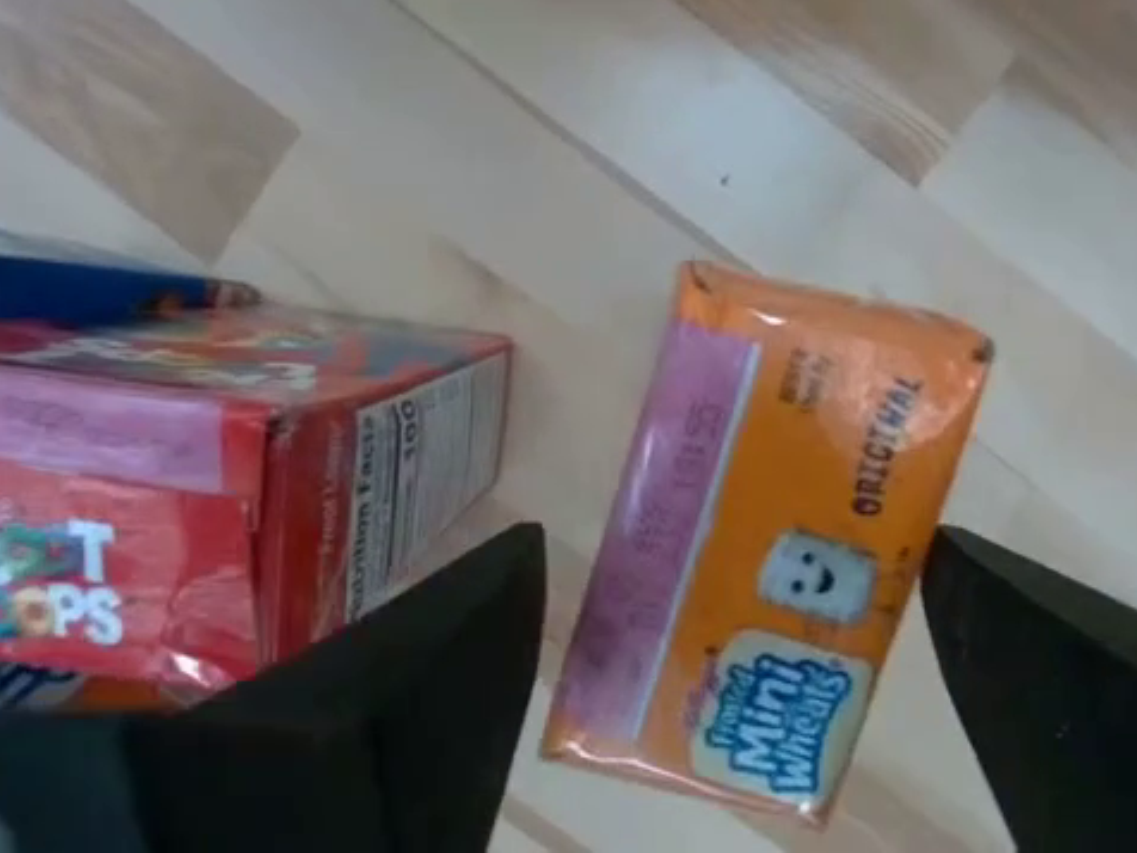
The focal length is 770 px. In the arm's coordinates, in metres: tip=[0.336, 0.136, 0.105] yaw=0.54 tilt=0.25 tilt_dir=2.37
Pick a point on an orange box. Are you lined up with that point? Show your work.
Orange box: at (813, 395)
Going straight down, the gripper lands at: (735, 558)
Gap right in the picture ~ 0.009 m
Gap up in the picture ~ 0.025 m
Picture right, in the arm's axes = (cos(yaw), sin(yaw)) = (cos(0.54), sin(0.54)) = (0.858, 0.514)
Picture up, in the arm's axes = (-sin(yaw), cos(yaw)) = (-0.514, 0.858)
Move = gap right * picture right + gap up * picture up = 0.009 * (0.858, 0.514) + 0.025 * (-0.514, 0.858) = (-0.005, 0.026) m
Goal = tip + move = (0.336, 0.136) + (-0.005, 0.026) = (0.331, 0.162) m
Distance to move = sqrt((-0.005)**2 + 0.026**2) = 0.026 m
Lined up (within 0.02 m)? 0.026 >= 0.02, so no
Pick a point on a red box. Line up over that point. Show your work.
Red box: at (182, 479)
Going straight down, the gripper lands at: (735, 558)
Gap right in the picture ~ -0.073 m
Gap up in the picture ~ 0.013 m
Picture right, in the arm's axes = (cos(yaw), sin(yaw)) = (cos(0.54), sin(0.54)) = (0.858, 0.514)
Picture up, in the arm's axes = (-sin(yaw), cos(yaw)) = (-0.514, 0.858)
Move = gap right * picture right + gap up * picture up = -0.073 * (0.858, 0.514) + 0.013 * (-0.514, 0.858) = (-0.069, -0.026) m
Goal = tip + move = (0.336, 0.136) + (-0.069, -0.026) = (0.267, 0.110) m
Distance to move = sqrt((-0.069)**2 + (-0.026)**2) = 0.074 m
Lined up before moving (within 0.02 m)? 0.074 >= 0.02, so no
